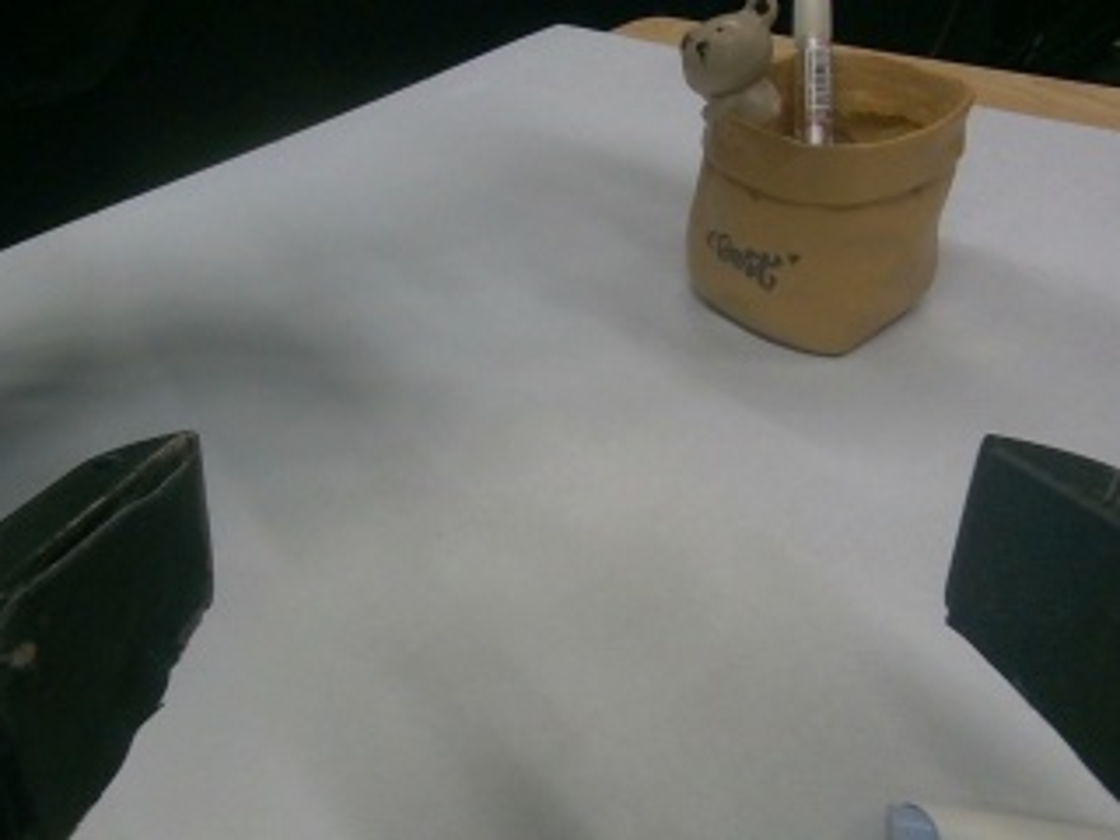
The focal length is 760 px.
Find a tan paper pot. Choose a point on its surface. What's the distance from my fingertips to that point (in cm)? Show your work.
Where the fingertips would meet: at (559, 463), depth ≈ 11.2 cm
Tan paper pot: at (813, 246), depth ≈ 23.6 cm
Ahead = object depth - fingertip depth = 23.6 - 11.2 = 12.4 cm
Right of the fingertips ≈ 8.9 cm
Down from the fingertips ≈ -6.0 cm
Total distance = sqrt(ahead^2 + right^2 + down^2) = sqrt(12.4^2 + 8.9^2 + (-6.0)^2) = 16.4 cm
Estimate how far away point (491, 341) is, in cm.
30.2
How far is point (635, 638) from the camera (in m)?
0.196
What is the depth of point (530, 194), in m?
0.391
